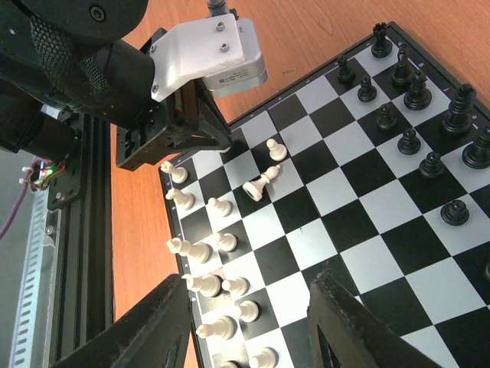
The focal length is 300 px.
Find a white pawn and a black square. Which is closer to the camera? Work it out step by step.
White pawn: pixel (278, 152), depth ≈ 27.3 cm
Black square: pixel (416, 247), depth ≈ 20.3 cm
Compare the depths: 20.3 < 27.3
Answer: black square
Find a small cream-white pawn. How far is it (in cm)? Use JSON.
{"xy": [200, 251], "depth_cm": 26.8}
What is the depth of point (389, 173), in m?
0.23
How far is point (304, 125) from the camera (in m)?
0.28
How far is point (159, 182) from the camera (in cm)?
35.9
